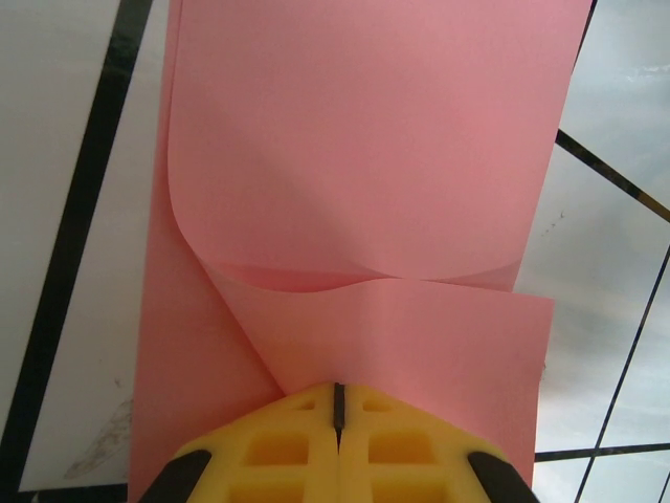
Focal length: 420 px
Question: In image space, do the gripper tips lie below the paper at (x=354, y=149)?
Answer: Yes

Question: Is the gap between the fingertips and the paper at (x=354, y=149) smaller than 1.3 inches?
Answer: No

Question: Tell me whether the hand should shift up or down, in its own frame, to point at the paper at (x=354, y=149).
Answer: Up

